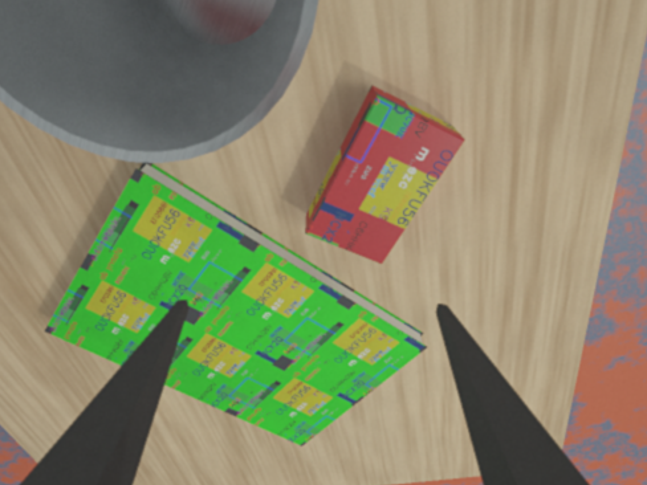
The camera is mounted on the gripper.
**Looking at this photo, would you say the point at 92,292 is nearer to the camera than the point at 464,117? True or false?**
false

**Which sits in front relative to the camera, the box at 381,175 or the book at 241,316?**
the box

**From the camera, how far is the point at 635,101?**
203mm

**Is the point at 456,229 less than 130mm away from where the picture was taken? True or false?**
false

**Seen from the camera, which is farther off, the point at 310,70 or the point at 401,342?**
the point at 401,342

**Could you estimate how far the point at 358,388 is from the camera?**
290mm

